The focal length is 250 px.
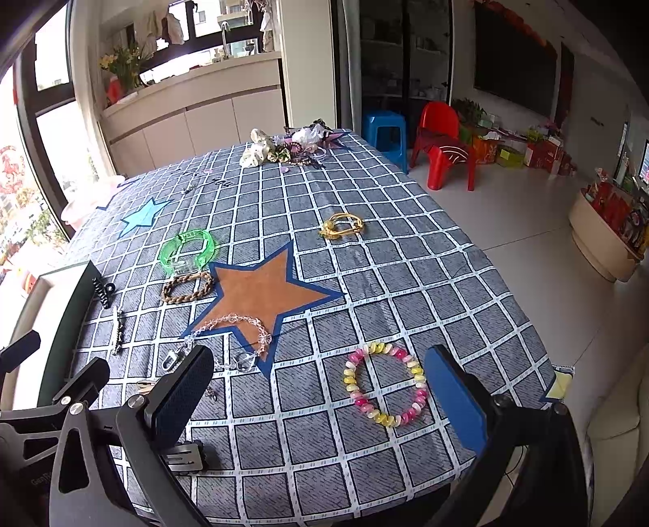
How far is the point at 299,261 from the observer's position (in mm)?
276

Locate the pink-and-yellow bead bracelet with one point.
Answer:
(385, 383)

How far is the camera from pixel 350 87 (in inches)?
42.66

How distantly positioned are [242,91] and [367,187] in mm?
1240

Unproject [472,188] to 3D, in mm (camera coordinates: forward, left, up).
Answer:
(1426, -1086, 620)

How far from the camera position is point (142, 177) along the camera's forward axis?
0.551 meters

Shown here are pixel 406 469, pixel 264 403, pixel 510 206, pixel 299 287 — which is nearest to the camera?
pixel 406 469

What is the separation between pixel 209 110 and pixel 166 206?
1.127 metres

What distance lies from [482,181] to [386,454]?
81.99 inches

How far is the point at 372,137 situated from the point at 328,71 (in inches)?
20.40

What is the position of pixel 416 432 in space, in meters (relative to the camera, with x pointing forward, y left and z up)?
(0.150, -0.074, -0.117)

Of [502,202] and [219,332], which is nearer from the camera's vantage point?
[219,332]

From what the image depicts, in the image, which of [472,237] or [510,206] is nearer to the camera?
[472,237]

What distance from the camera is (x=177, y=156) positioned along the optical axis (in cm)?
123.6

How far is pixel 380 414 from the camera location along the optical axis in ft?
0.523

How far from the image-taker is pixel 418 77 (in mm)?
1356

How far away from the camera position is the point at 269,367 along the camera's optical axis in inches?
7.71

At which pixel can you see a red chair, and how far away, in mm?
[442,146], 1249 mm

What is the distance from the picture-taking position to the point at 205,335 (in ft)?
0.715
